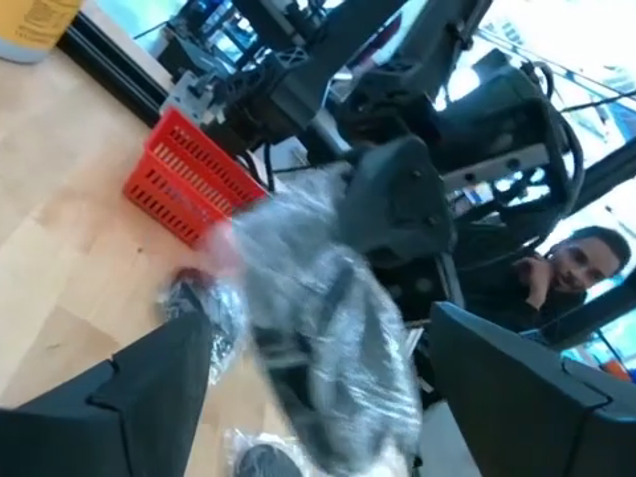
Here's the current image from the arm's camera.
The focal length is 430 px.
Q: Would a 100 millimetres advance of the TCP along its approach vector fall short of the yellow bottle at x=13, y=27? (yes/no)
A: yes
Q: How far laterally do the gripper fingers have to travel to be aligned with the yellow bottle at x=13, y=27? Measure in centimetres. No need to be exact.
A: left: 23
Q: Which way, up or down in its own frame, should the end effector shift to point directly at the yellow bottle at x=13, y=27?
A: up
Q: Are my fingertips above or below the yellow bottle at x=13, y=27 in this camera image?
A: below
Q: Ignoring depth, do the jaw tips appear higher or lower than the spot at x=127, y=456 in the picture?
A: higher
